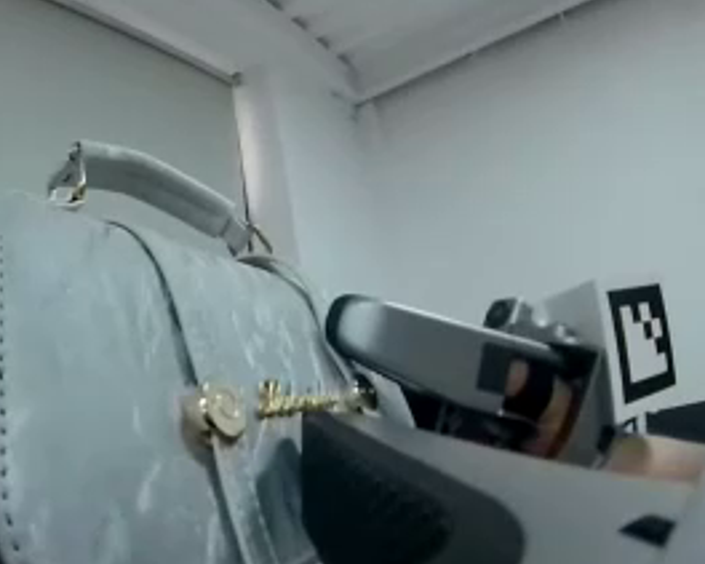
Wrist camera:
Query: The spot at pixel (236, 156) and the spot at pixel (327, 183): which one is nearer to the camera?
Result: The spot at pixel (236, 156)
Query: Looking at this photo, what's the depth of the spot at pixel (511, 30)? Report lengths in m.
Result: 2.17 metres
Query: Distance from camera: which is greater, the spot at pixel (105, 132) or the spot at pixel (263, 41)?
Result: The spot at pixel (263, 41)
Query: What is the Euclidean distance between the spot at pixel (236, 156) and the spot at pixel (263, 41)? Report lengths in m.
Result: 0.61 metres
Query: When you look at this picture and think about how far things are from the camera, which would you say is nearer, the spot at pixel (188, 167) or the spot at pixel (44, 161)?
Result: The spot at pixel (44, 161)
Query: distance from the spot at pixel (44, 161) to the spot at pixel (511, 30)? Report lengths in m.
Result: 2.47 metres
